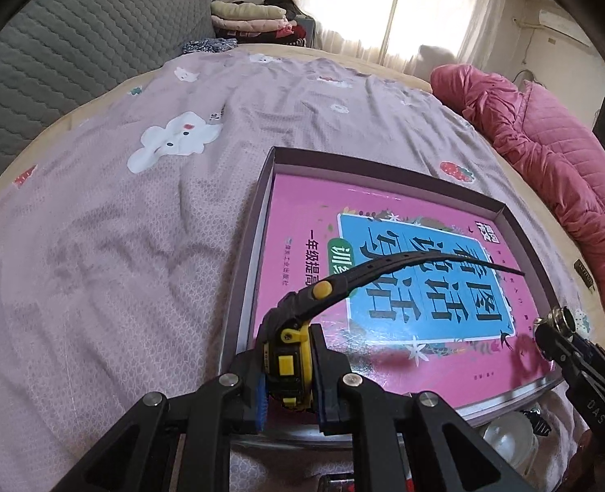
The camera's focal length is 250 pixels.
Tell me the distance from the camera to pixel 475,380. Reply in plain English.

5.0 inches.

Give an estimate of the distance between pixel 137,245 and pixel 123,385. Reply in plain English.

4.3 inches

How far apart are pixel 367,153 and pixel 135,313 in real space, point to point? Reply in plain English.

Approximately 12.3 inches.

How much deeper does pixel 137,245 sit in the image than pixel 123,385? Reply in plain English.

Pixel 137,245 is farther by 2.8 inches.

What's the distance to pixel 440,148 from the camera position? Reply in plain English.

Estimated at 15.7 inches.

